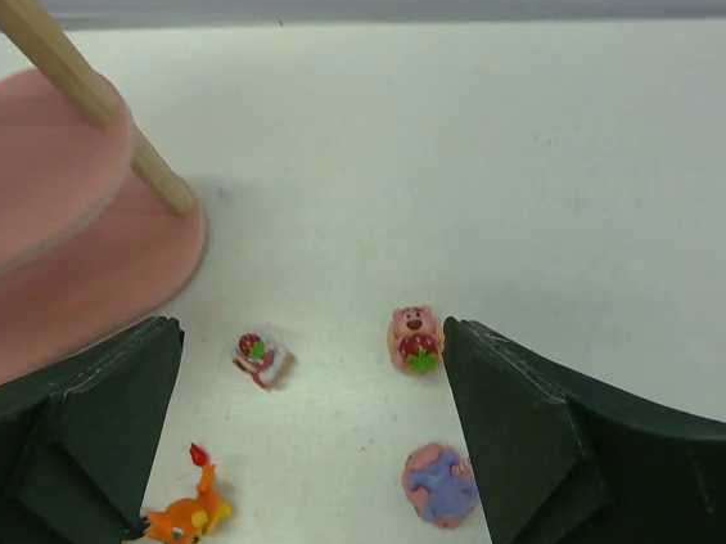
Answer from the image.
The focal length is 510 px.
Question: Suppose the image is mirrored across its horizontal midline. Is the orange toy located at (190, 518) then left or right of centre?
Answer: left

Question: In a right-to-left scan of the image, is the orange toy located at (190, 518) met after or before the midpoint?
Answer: after

